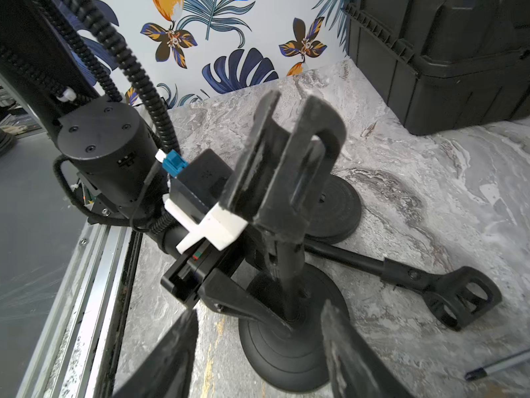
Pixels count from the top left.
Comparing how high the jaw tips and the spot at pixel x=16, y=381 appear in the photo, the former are higher.
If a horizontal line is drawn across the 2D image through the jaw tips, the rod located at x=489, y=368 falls below it.
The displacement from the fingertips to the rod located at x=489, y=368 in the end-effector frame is 194 millimetres right, 121 millimetres down and 48 millimetres forward.
